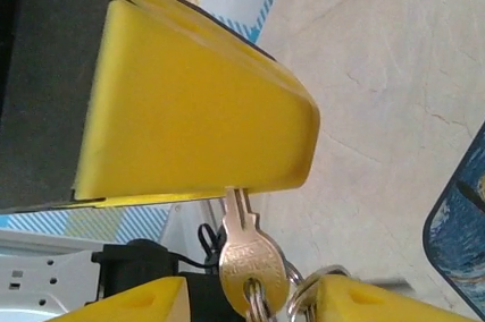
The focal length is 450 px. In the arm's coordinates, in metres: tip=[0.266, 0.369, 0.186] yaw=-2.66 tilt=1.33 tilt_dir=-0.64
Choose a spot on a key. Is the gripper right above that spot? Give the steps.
Key: at (250, 260)
Going straight down, the gripper lands at: (251, 299)
Error right in the picture: about 0.007 m
Error up in the picture: about 0.005 m
Picture right, in the arm's axes = (cos(yaw), sin(yaw)) = (cos(-2.66), sin(-2.66)) = (-0.886, -0.463)
Picture up, in the arm's axes = (-sin(yaw), cos(yaw)) = (0.463, -0.886)
Move = error right * picture right + error up * picture up = 0.007 * (-0.886, -0.463) + 0.005 * (0.463, -0.886) = (-0.004, -0.008) m
Target = tip + move = (0.266, 0.369) + (-0.004, -0.008) = (0.262, 0.361) m
Distance to move = sqrt((-0.004)^2 + (-0.008)^2) = 0.009 m
Lined up (within 0.02 m)? 0.009 < 0.02, so yes
